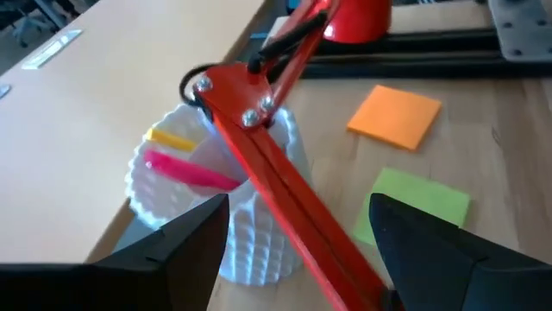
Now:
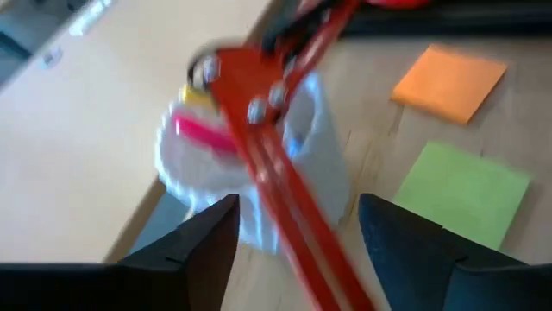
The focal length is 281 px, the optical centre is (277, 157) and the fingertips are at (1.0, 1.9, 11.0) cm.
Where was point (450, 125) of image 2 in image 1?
[400, 152]
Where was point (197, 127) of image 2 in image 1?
[170, 160]
